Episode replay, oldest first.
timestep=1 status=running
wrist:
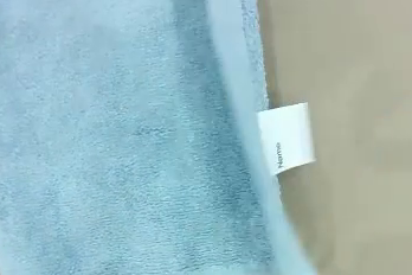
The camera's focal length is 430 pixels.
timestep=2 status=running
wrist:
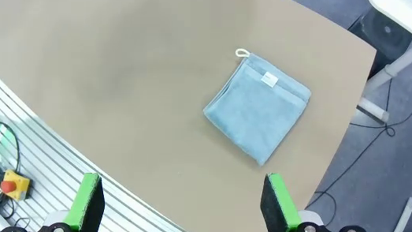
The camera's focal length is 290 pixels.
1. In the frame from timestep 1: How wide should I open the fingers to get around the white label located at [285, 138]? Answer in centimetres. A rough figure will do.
approx. 3 cm
